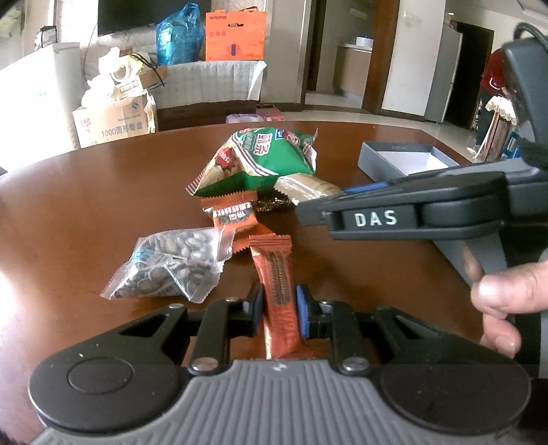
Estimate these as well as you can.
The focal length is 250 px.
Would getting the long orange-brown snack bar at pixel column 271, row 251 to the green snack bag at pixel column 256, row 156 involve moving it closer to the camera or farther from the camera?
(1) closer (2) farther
2
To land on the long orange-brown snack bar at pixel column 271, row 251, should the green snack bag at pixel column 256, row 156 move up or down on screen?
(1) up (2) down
2
